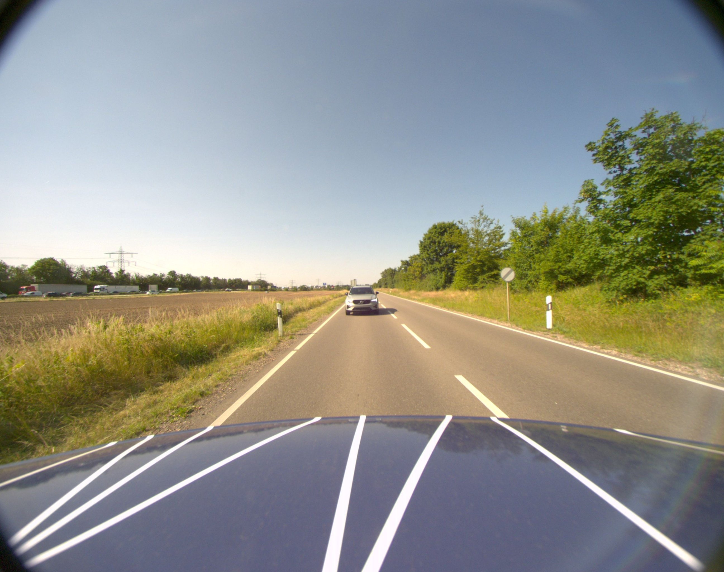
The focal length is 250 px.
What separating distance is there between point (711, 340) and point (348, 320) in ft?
36.1

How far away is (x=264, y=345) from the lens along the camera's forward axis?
7725mm

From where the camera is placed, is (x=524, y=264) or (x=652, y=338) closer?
(x=652, y=338)

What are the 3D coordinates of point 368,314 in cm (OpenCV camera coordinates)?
(30, 153, 1492)

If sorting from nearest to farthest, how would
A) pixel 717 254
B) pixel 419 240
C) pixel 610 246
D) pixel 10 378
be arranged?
1. pixel 10 378
2. pixel 717 254
3. pixel 610 246
4. pixel 419 240

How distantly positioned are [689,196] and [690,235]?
162 centimetres

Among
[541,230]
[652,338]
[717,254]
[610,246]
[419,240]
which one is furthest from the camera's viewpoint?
[419,240]

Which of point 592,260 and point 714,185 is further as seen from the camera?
point 592,260

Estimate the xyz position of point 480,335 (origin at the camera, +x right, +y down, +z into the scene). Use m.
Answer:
(3.78, 1.49, 8.24)

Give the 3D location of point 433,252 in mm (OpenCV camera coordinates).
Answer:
(8187, -4328, 29917)

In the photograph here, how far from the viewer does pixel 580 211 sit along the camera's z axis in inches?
492

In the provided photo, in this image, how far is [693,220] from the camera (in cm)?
750

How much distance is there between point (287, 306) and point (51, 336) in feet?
34.5

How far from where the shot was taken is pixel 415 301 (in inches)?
1042

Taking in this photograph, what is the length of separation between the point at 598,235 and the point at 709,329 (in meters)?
5.31

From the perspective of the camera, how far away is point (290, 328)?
11143 millimetres

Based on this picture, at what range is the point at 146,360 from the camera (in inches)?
194

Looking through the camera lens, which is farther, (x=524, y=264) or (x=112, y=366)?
(x=524, y=264)

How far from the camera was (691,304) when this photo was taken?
7.16 m

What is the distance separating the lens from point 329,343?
7.73 metres

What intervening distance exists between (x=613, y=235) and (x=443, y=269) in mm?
20311

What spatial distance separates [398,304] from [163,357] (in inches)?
729

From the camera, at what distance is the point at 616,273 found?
8.96 metres
